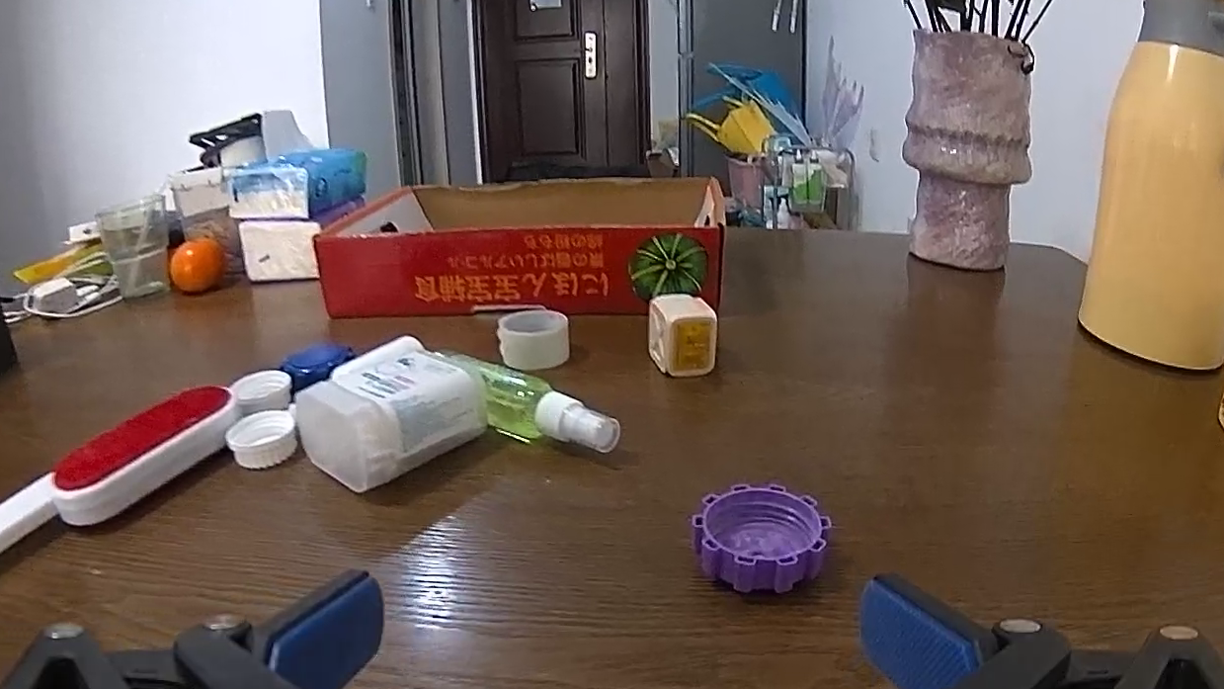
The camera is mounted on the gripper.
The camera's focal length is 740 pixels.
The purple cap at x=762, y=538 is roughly 54 millimetres across.
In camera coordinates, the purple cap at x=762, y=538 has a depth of 282 millimetres.
